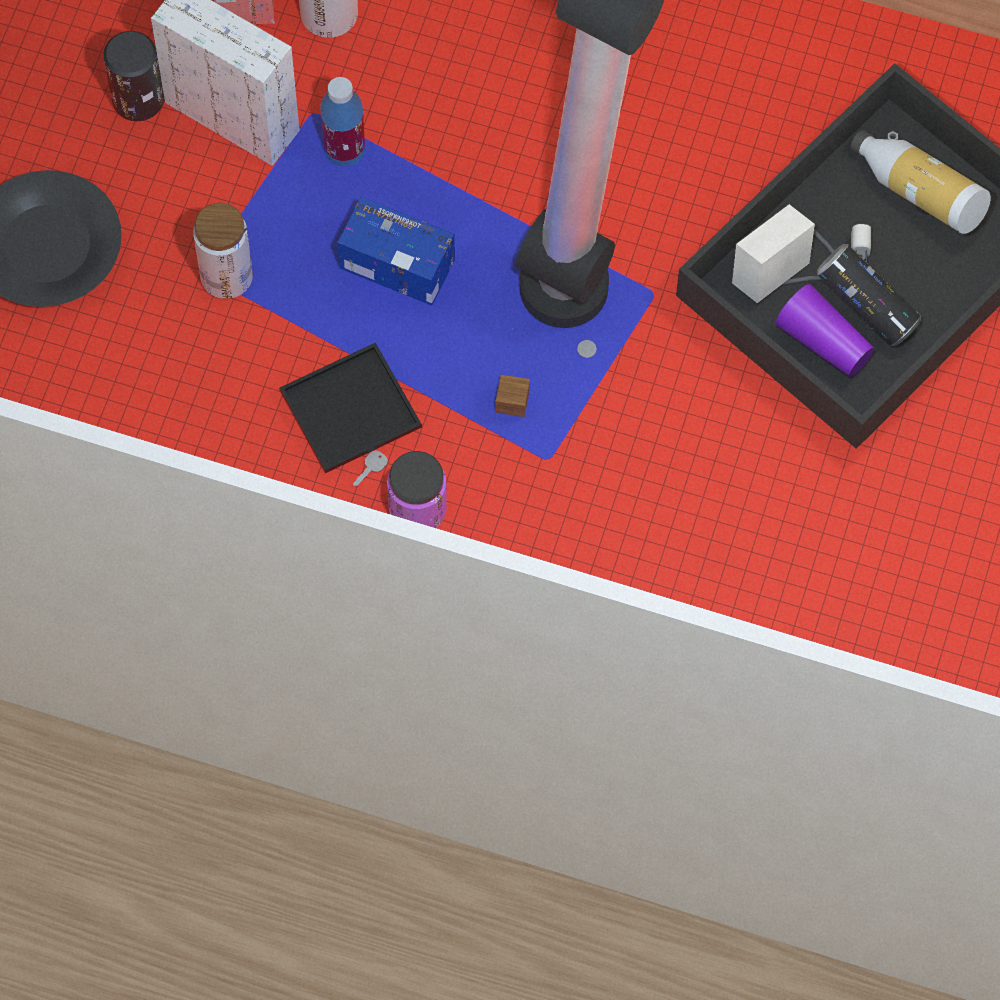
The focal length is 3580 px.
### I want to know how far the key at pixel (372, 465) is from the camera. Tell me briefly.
4.35 m from the camera.

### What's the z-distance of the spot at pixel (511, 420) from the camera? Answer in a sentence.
The depth is 4.38 m.

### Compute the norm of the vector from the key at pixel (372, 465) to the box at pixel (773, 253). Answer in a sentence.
I'd say 0.55 m.

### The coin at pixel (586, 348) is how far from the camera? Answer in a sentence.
That's 4.42 m.

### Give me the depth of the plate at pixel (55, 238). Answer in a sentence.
It's roughly 4.47 m from the lens.

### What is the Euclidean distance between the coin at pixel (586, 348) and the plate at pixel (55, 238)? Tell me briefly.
Around 0.68 m.

